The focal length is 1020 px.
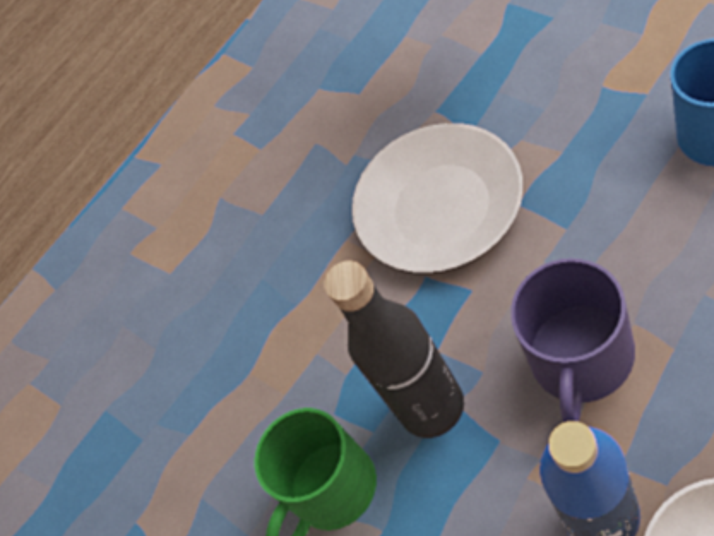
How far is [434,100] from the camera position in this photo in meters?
1.061

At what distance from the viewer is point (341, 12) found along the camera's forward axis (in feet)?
3.832

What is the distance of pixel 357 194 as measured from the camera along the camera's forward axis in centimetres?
100.2

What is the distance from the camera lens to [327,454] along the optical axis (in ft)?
2.951

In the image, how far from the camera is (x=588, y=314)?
2.897 feet

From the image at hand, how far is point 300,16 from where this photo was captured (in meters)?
1.186

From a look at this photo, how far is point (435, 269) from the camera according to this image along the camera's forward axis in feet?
3.056

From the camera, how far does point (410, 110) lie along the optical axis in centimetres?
106.5
